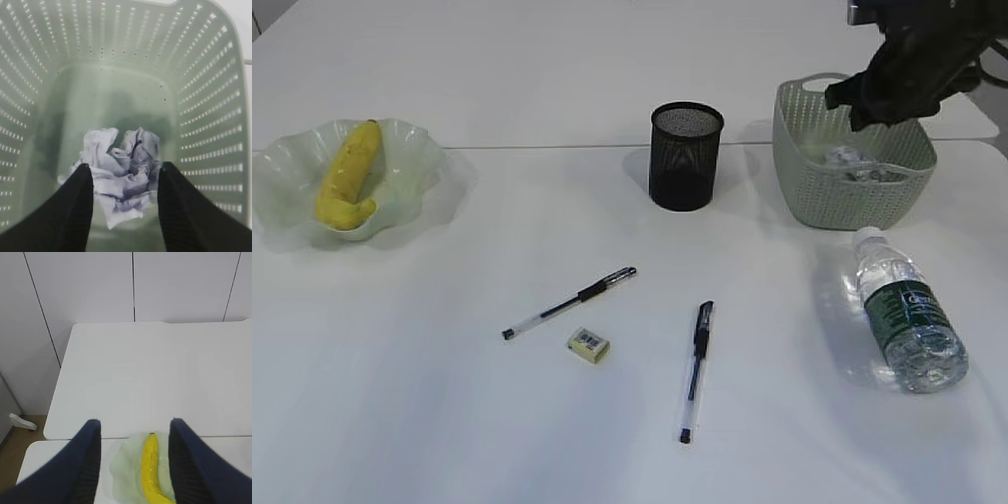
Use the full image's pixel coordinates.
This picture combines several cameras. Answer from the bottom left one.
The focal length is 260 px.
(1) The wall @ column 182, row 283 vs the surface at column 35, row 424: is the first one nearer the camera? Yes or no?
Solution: Yes
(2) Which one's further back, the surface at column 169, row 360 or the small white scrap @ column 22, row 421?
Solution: small white scrap @ column 22, row 421
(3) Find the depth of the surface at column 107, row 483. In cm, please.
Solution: 67.0
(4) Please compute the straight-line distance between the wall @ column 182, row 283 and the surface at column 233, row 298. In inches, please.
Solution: 9.1
